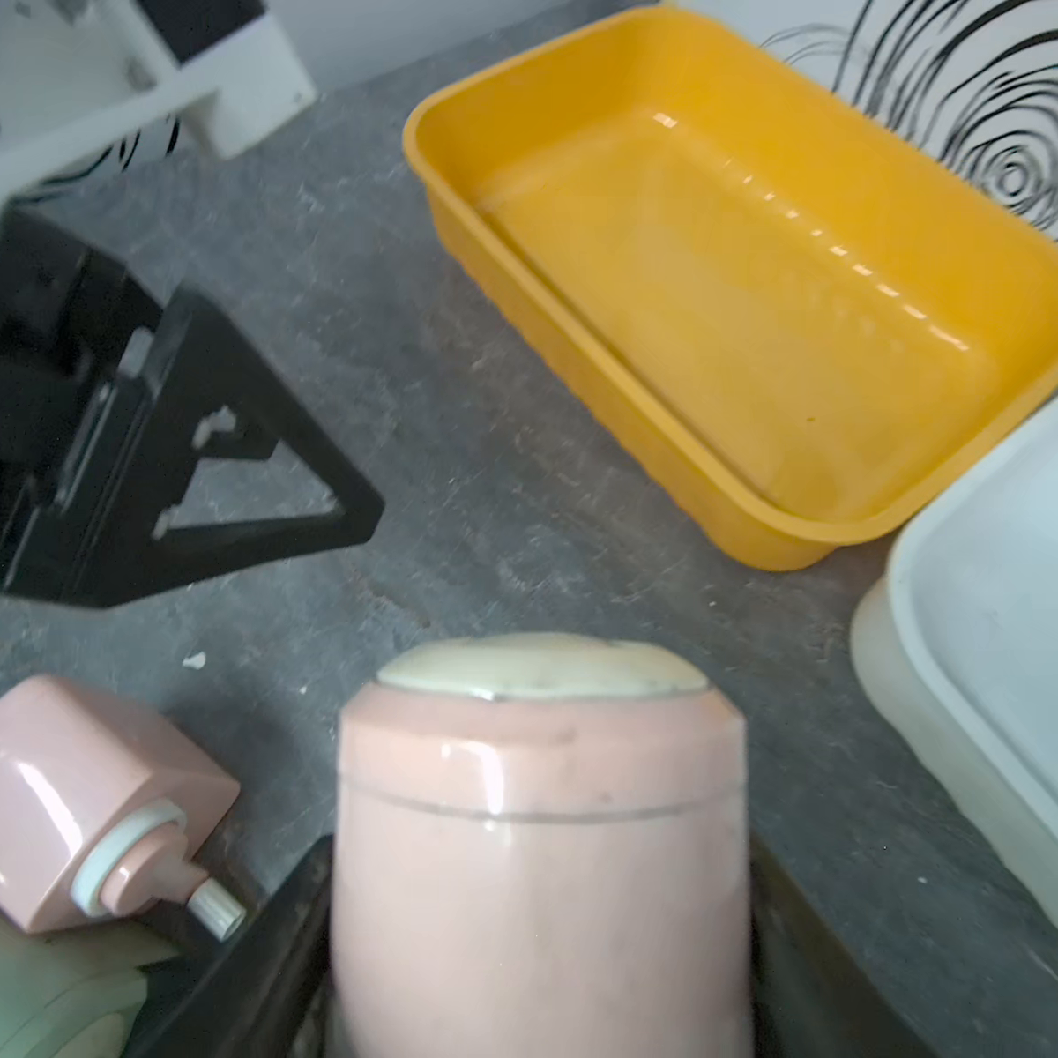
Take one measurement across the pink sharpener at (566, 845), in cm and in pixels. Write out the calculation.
Physical span ≈ 5.1 cm
Opposite edges: (335, 845), (748, 845)
Apparent span = 748 − 335 = 413 px
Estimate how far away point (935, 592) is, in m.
0.303
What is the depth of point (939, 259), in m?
0.356
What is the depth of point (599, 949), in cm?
6.1
